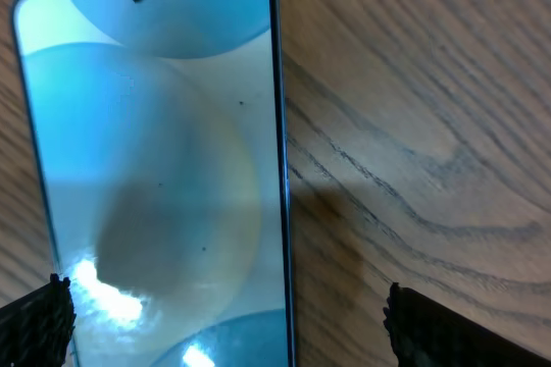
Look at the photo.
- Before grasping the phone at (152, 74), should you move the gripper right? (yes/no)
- no
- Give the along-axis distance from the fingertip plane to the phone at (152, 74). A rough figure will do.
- 3 centimetres
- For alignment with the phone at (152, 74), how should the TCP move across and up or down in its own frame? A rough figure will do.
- left by 2 centimetres; up by 6 centimetres
